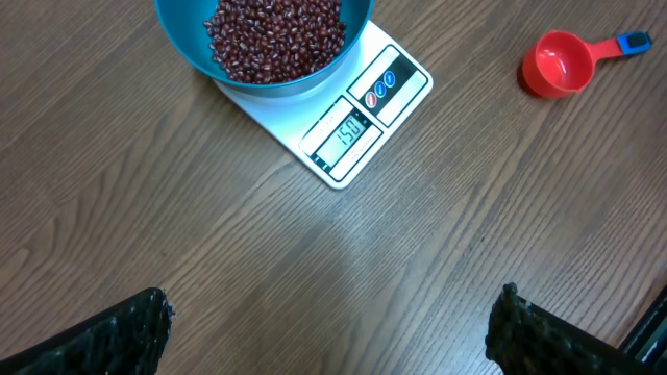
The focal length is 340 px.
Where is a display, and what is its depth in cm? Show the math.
Location: (346, 134)
Endpoints: (323, 161), (358, 121)
Apparent size = √((358 - 323)² + (161 - 121)²) = 53 px
Actual size ≈ 5.2 cm
Distance = focal length × actual size / apparent size = 340 × 5.2 / 53 = 33.4 cm
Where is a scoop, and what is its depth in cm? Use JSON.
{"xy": [561, 58], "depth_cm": 35.0}
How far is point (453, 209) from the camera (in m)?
0.34
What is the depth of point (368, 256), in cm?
33.3
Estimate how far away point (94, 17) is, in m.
0.36
